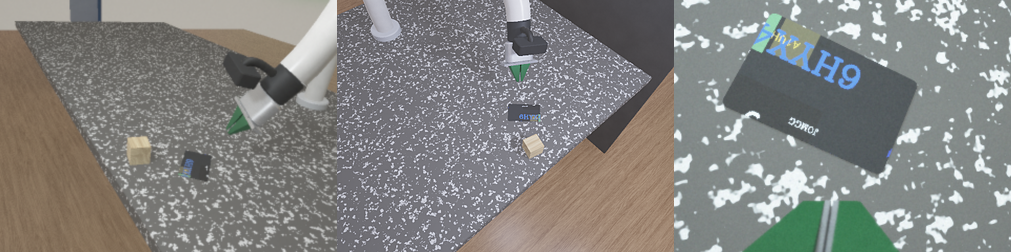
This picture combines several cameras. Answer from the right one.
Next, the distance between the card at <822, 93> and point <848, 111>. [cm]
1.6 cm.
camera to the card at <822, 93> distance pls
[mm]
181 mm.
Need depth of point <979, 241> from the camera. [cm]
18.4 cm.
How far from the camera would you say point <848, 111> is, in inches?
7.2 in.
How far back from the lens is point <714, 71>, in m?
0.177 m.
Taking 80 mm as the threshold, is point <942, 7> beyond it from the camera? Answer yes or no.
Yes.
